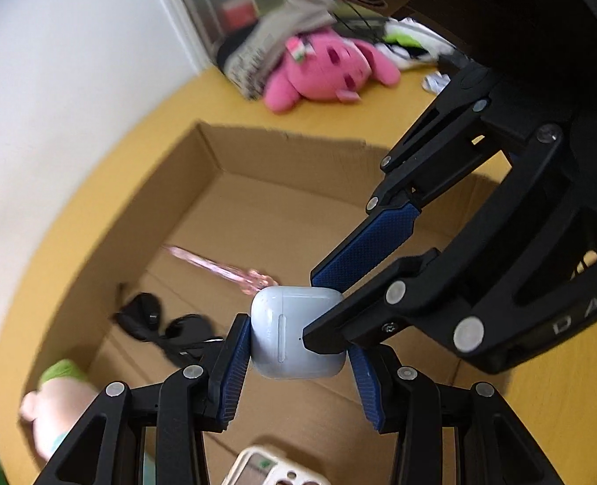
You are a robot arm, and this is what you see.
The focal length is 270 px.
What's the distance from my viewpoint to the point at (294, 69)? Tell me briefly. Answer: The point at (294, 69) lies at roughly 0.385 m from the camera.
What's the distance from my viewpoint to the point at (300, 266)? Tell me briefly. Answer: The point at (300, 266) lies at roughly 0.262 m from the camera.
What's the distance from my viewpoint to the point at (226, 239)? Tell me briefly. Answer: The point at (226, 239) lies at roughly 0.304 m from the camera.
